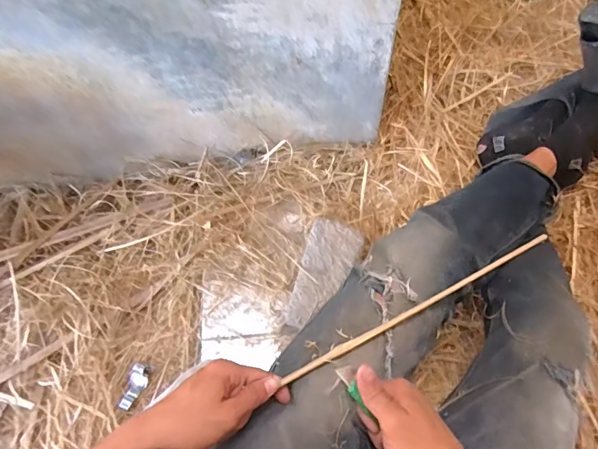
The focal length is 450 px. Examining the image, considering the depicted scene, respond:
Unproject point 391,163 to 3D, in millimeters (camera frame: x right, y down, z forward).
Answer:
(197, -131, 946)

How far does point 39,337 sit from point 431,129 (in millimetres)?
863

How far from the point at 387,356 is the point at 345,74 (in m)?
0.49

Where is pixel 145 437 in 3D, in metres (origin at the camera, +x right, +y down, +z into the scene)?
(-0.128, 0.179, 0.388)

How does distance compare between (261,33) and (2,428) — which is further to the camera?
(2,428)

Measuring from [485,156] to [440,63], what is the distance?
236 millimetres

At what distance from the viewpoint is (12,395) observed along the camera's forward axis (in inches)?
31.91

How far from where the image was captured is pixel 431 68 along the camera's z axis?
3.202 feet

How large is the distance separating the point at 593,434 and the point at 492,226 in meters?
0.38

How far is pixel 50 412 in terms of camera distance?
2.614 feet

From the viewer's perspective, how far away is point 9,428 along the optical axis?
2.634ft

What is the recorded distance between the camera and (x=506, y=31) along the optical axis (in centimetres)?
100.7

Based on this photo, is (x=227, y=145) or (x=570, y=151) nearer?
(x=570, y=151)

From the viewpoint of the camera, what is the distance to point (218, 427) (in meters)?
0.41

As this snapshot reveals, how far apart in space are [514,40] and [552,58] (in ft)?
0.33

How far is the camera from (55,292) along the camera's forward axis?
2.827 ft

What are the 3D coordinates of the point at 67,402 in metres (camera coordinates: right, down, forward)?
(-0.395, 0.304, 0.801)

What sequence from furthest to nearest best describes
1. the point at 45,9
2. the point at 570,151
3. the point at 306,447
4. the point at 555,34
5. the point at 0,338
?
1. the point at 555,34
2. the point at 0,338
3. the point at 570,151
4. the point at 45,9
5. the point at 306,447

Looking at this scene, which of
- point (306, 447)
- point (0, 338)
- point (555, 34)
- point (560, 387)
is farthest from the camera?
point (555, 34)

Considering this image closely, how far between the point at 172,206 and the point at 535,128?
72.8cm

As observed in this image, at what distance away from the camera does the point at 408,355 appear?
509mm

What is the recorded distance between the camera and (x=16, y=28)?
644 mm

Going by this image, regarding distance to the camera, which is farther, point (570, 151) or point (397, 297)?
point (570, 151)
